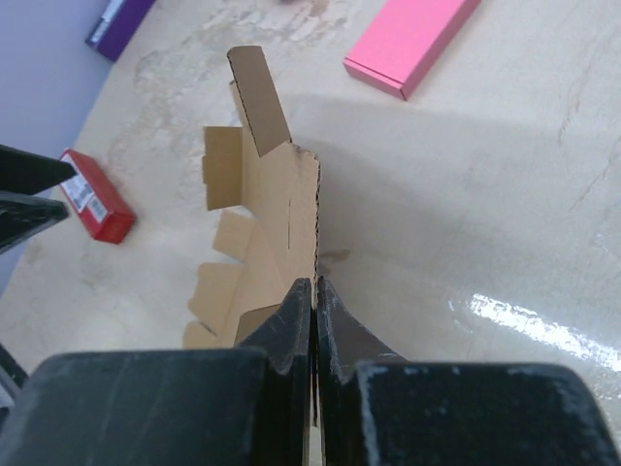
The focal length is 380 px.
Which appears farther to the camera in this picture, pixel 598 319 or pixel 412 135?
pixel 412 135

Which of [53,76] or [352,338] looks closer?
[352,338]

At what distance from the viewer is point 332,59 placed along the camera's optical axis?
1.480 ft

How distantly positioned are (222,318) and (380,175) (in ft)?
0.75

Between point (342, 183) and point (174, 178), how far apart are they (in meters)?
0.25

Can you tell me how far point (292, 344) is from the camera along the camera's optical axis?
0.269 feet

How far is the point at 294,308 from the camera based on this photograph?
0.11 meters

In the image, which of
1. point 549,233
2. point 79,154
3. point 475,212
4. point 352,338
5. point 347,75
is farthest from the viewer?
point 79,154

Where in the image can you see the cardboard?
[281, 209]

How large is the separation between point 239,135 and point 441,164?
194mm

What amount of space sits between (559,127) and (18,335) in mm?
767

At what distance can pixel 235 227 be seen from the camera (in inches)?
16.77

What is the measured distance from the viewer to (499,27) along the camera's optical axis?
368 millimetres

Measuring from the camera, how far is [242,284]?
0.41 meters

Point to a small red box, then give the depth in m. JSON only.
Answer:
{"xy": [93, 196], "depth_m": 0.525}

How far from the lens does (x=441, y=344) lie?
31.8 cm

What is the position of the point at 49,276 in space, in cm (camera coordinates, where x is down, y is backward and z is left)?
(5.9, -59.5, 42.5)

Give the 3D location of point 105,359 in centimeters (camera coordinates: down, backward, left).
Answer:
(1.1, -3.3, 1.9)

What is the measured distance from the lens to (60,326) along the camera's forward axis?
0.55 metres
